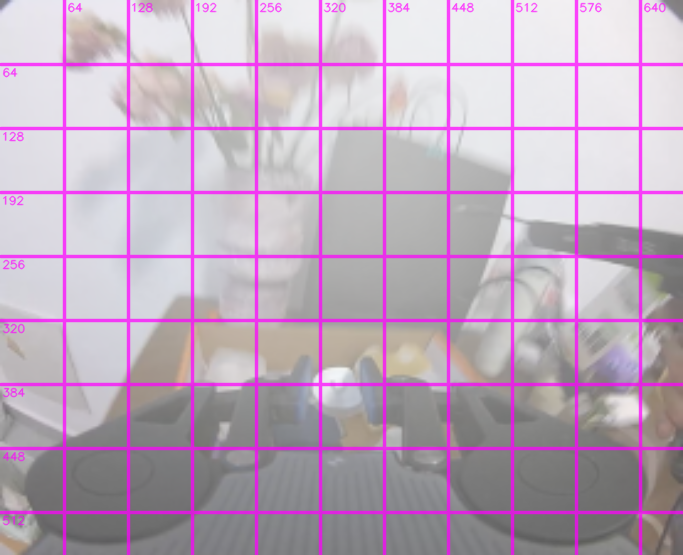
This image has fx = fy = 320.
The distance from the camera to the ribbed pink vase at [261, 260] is 41 centimetres.
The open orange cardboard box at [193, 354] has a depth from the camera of 31 centimetres.
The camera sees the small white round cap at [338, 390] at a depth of 13 centimetres.
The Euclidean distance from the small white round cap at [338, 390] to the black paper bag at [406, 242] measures 34 centimetres.
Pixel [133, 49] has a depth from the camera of 35 centimetres.
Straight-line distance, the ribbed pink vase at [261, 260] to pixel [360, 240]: 13 centimetres.
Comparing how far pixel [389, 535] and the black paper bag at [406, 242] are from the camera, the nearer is pixel [389, 535].
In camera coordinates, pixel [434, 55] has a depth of 41 centimetres.
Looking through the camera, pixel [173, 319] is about 45 centimetres away.
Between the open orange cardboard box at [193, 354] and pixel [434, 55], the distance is 56 centimetres.
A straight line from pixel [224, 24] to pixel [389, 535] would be 59 centimetres long.
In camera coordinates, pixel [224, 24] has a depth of 36 centimetres.
